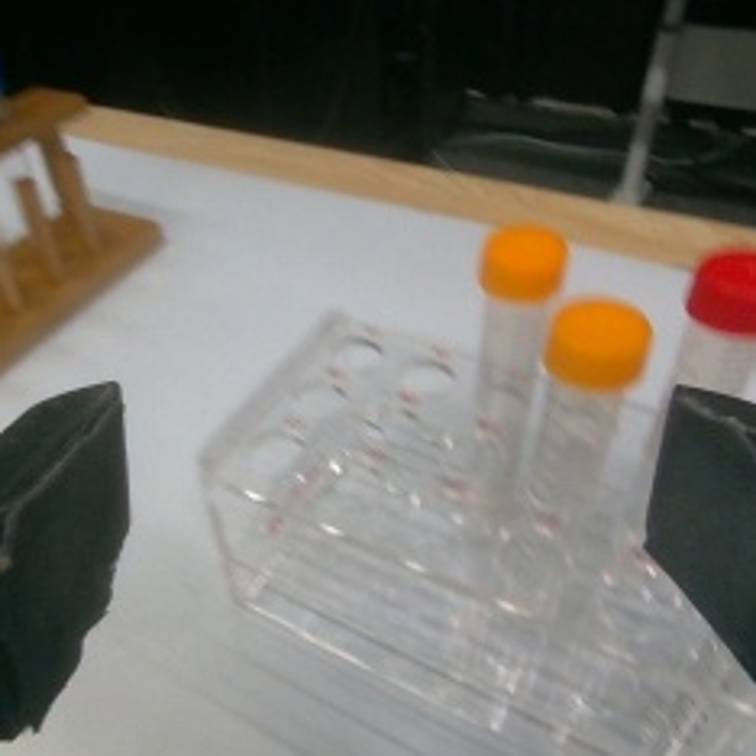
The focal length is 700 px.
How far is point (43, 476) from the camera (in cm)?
7.1
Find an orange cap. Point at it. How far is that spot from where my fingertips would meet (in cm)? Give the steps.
Where the fingertips would meet: pixel (373, 440), depth ≈ 11.2 cm
Orange cap: pixel (528, 250), depth ≈ 16.9 cm
Ahead = object depth - fingertip depth = 16.9 - 11.2 = 5.7 cm
Right of the fingertips ≈ 4.2 cm
Down from the fingertips ≈ -4.2 cm
Distance = sqrt(ahead^2 + right^2 + down^2) = sqrt(5.7^2 + 4.2^2 + (-4.2)^2) = 8.2 cm
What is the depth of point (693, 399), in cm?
8.6
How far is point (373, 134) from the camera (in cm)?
163.0
